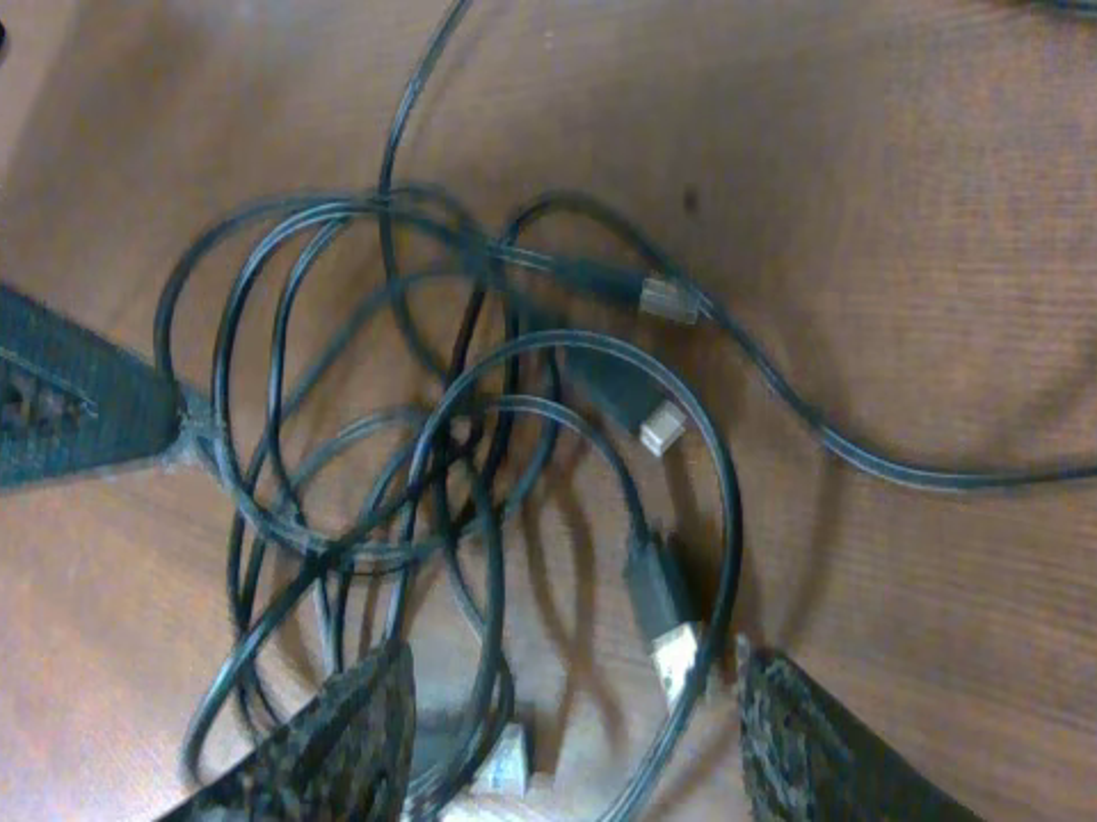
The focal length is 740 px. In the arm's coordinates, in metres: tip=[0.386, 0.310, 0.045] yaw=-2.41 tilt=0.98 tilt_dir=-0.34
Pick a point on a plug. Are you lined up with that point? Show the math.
Plug: pixel (650, 571)
Going straight down, the gripper lands at: (753, 690)
Error right in the image ≈ -0.017 m
Error up in the image ≈ 0.022 m
Image right, in the arm's axes = (cos(yaw), sin(yaw)) = (cos(-2.41), sin(-2.41)) = (-0.744, -0.668)
Image up, in the arm's axes = (-sin(yaw), cos(yaw)) = (0.668, -0.744)
Move = error right * image right + error up * image up = -0.017 * (-0.744, -0.668) + 0.022 * (0.668, -0.744) = (0.027, -0.005) m
New position = tip + move = (0.386, 0.310) + (0.027, -0.005) = (0.413, 0.305) m
Distance to move = sqrt(0.027^2 + (-0.005)^2) = 0.027 m
Lined up (within 0.02 m)? 0.027 >= 0.02, so no
